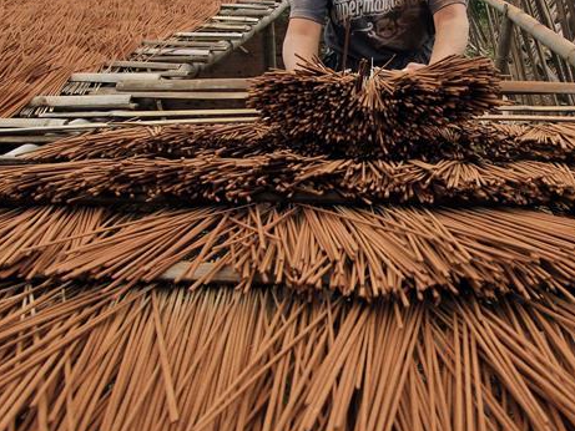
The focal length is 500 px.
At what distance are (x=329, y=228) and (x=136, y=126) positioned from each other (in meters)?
0.65

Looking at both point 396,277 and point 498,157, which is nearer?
point 396,277

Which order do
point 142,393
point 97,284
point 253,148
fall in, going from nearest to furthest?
point 142,393 < point 97,284 < point 253,148

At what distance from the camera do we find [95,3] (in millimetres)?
3593

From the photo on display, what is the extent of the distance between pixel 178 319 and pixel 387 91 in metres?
0.55

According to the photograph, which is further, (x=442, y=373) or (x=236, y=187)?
(x=236, y=187)

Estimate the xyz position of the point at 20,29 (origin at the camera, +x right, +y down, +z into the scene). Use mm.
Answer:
(-1271, -932, 2718)

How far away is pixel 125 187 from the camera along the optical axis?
100 cm

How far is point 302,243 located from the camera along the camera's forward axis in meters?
0.84

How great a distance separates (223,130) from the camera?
116cm

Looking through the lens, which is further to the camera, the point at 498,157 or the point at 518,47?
the point at 518,47

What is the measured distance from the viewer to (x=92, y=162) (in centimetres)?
110

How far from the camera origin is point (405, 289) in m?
0.72

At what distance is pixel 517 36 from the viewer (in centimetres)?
304

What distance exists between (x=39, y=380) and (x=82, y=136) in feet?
2.23

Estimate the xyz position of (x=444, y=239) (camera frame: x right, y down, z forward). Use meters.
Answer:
(0.25, 0.04, 0.77)

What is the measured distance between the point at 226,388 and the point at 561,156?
0.76 meters

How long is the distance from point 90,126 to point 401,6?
1.09 m

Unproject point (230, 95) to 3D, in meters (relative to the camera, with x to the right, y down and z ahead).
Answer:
(-0.15, -0.34, 1.43)

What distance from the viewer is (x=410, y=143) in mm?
1003

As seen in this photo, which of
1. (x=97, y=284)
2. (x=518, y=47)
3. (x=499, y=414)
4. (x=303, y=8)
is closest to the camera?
(x=499, y=414)

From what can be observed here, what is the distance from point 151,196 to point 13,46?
5.90 feet

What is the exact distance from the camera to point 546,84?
52.4 inches
